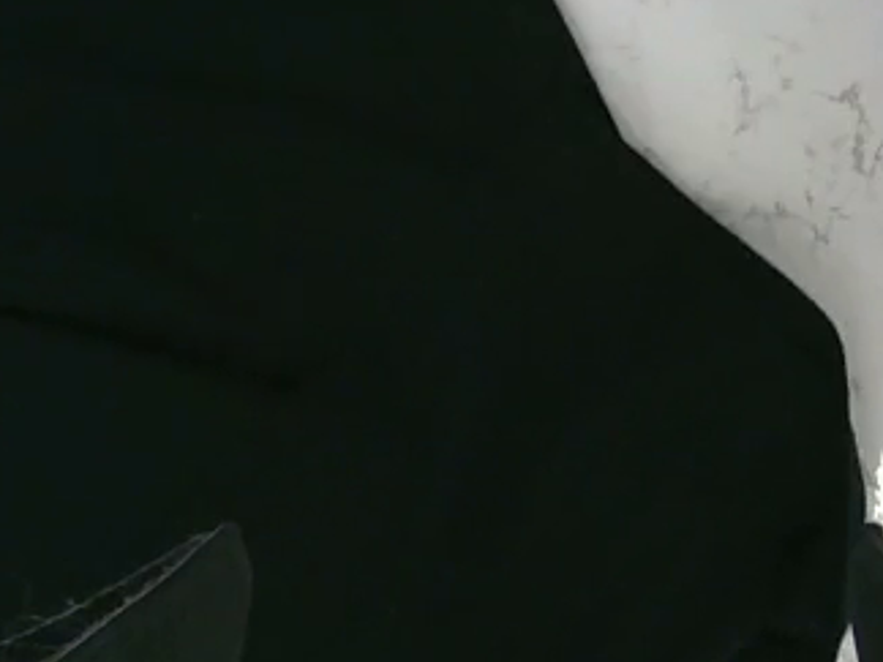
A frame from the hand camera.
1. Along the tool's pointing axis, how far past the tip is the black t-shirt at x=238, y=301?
about 143 millimetres
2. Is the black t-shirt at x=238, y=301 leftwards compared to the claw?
yes
